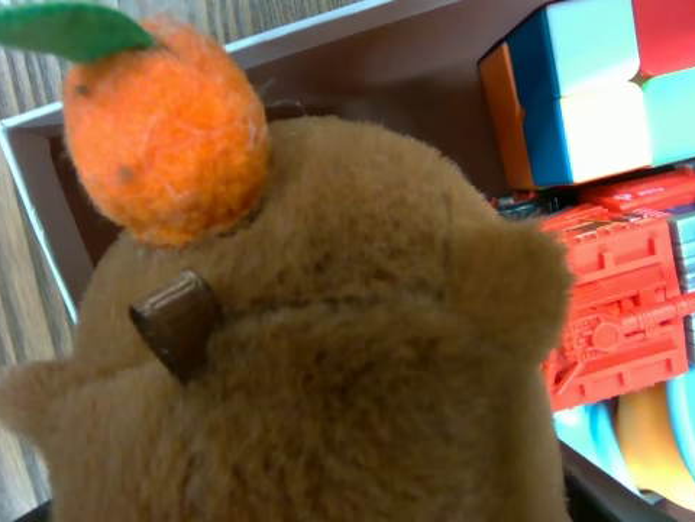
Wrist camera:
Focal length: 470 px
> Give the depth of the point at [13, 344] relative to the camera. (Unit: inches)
Approx. 7.1 inches.
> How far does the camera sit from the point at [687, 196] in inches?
Approx. 5.1 inches.
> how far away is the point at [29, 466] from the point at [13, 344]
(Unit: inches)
Approx. 2.0 inches.
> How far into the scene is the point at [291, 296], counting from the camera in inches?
Approx. 2.4 inches.
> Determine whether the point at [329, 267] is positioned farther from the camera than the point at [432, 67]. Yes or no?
No.
